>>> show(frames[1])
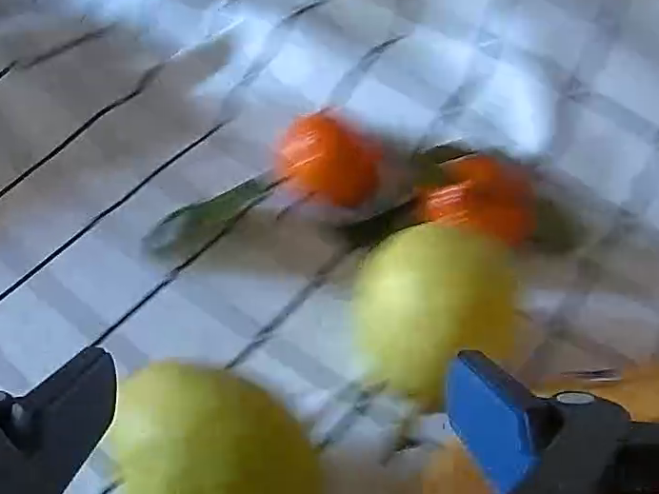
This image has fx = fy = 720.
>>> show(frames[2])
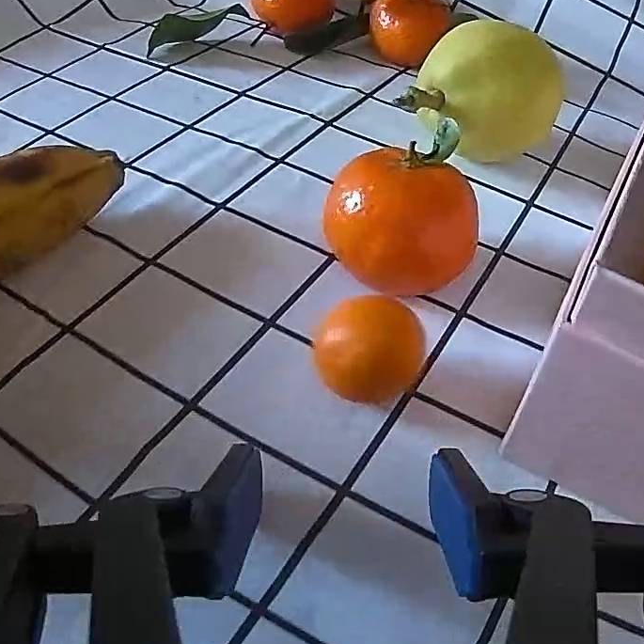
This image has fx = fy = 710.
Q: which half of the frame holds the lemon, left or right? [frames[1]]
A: Left.
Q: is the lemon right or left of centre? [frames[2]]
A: Right.
